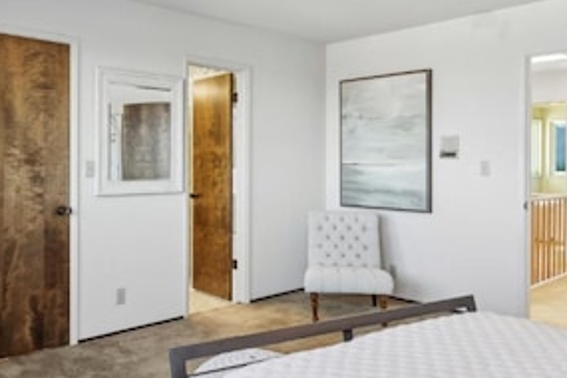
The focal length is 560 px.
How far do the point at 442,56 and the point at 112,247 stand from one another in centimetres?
304

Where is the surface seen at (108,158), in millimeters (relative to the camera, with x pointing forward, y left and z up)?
(3802, 1244, 220)

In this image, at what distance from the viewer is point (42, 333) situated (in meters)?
3.51

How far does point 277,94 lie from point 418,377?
12.2 feet

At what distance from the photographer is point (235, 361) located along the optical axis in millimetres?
2187

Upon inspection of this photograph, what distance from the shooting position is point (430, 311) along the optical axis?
2.43 metres

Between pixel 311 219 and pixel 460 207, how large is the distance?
1218 mm

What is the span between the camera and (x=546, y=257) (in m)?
6.10

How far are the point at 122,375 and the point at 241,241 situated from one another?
1846mm

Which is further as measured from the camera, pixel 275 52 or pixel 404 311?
pixel 275 52

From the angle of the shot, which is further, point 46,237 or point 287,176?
point 287,176

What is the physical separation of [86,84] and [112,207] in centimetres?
88

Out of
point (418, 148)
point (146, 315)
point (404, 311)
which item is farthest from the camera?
point (418, 148)

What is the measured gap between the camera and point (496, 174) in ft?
14.6

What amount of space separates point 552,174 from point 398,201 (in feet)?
12.3

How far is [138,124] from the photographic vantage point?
3992 mm

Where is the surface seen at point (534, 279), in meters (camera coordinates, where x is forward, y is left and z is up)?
(5.89, -2.47, -0.90)

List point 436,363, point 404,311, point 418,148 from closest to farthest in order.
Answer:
point 436,363 → point 404,311 → point 418,148

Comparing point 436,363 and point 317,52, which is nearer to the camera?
point 436,363

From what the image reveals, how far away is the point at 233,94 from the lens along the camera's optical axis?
4778mm

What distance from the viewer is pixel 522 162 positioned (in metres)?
4.29

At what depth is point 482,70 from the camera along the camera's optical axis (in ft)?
14.6

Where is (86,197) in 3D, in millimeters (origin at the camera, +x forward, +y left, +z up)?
(3690, 1359, -58)
